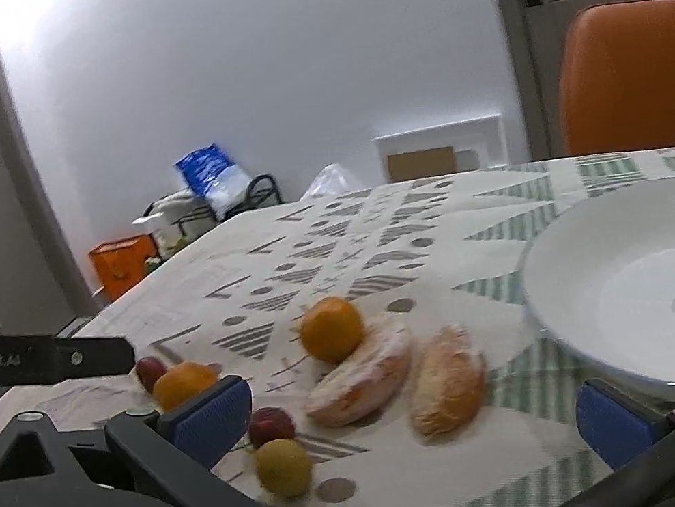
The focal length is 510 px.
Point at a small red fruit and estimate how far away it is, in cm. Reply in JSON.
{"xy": [269, 422], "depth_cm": 23.0}
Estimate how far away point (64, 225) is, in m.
2.33
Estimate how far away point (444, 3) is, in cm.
153.6
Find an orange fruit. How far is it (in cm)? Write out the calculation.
Pixel: (334, 330)
Opposite edges: (308, 353), (354, 306)
Apparent span = √((354 - 308)² + (353 - 306)²) = 66 px
Real span ≈ 3.8 cm
Depth = focal length × real span / apparent span = 510 × 3.8 / 66 = 29.4 cm
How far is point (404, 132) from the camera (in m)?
1.78
